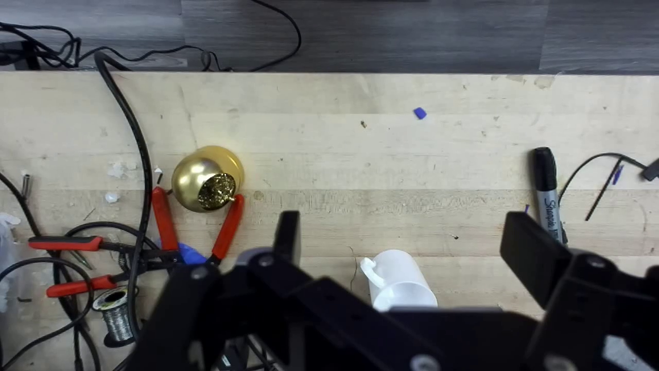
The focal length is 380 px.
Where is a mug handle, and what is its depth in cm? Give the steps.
Pixel: (367, 264)
Edge pixels: (363, 258), (382, 287)
Size in the image = √((382 − 363)² + (287 − 258)²) = 35 px
Real size ≈ 3.8 cm
Depth = focal length × real size / size in the image = 380 × 3.8 / 35 = 41.3 cm
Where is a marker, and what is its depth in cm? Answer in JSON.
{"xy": [543, 157], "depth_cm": 44.0}
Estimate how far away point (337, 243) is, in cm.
48.7
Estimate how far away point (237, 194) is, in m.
0.46
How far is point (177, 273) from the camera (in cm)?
10.6
